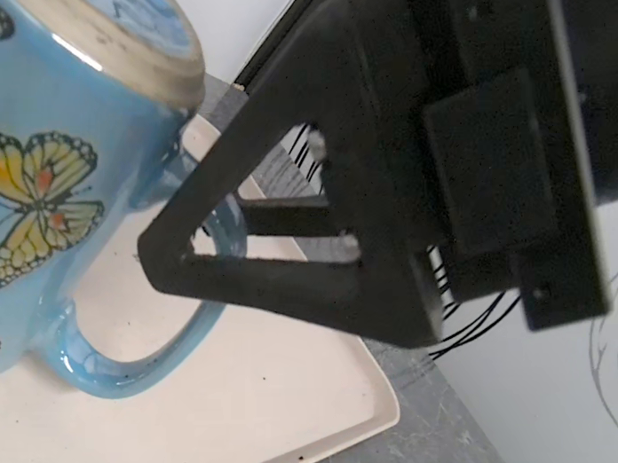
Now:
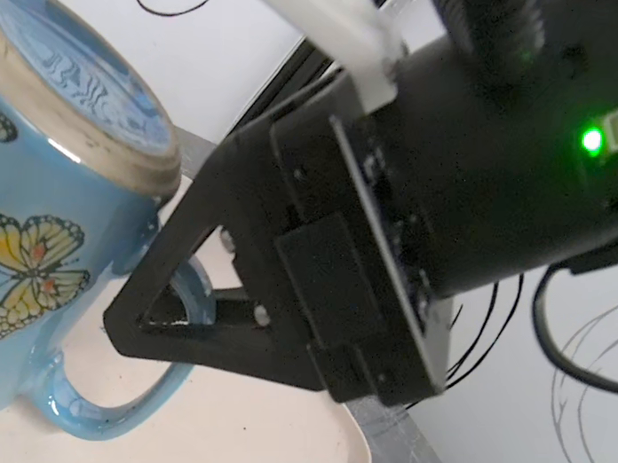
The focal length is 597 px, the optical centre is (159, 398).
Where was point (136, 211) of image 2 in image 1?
moved
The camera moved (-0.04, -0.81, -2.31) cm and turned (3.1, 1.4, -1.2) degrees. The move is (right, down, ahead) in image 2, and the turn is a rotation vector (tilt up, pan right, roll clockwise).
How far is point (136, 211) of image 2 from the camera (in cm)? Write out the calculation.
Match in image 1: it moved, so can't triangulate
Depth by eye ≈ 17.0 cm
